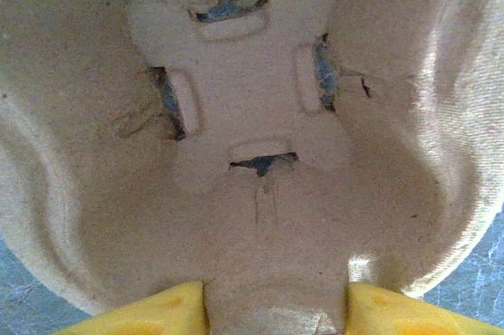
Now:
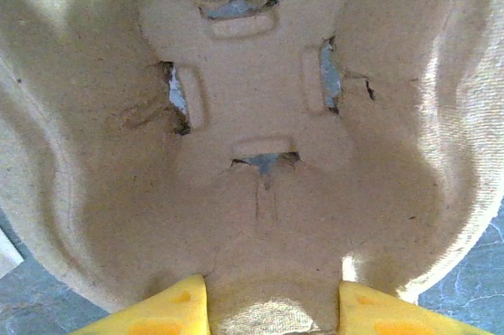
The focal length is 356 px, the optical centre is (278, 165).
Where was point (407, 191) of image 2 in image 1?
moved
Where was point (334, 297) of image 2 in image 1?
moved
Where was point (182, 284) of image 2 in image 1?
moved
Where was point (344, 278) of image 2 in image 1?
moved
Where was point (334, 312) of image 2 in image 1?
moved
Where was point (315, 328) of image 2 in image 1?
moved
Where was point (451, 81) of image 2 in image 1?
moved
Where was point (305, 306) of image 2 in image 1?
moved
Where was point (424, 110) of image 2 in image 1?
moved
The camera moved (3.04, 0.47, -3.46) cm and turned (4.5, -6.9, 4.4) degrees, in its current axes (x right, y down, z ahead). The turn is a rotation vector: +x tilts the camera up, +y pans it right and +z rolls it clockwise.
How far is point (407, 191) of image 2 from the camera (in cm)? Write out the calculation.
Match in image 1: it moved, so can't triangulate
Depth by eye ~ 8.9 cm
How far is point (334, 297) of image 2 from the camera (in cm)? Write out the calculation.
Match in image 1: it moved, so can't triangulate
Depth by eye ~ 8.3 cm
